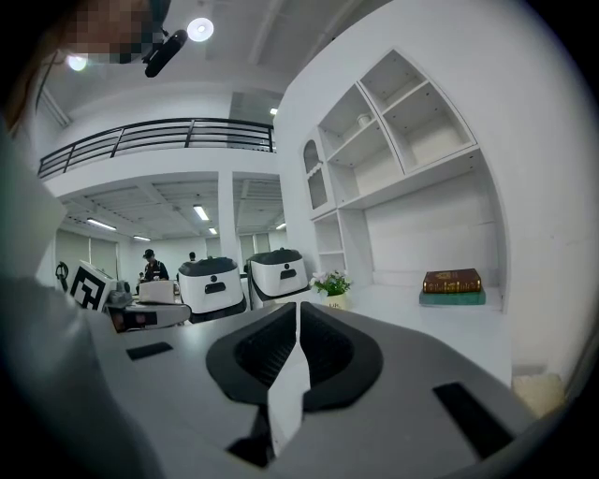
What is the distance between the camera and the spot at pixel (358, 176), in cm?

90.7 cm

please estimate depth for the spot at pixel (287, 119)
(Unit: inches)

72.1 in

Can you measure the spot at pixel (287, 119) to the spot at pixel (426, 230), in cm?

234.5 cm

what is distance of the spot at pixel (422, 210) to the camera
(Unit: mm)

575 mm

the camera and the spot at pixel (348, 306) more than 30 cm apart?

Yep

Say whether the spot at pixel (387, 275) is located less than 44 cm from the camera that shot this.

Nope

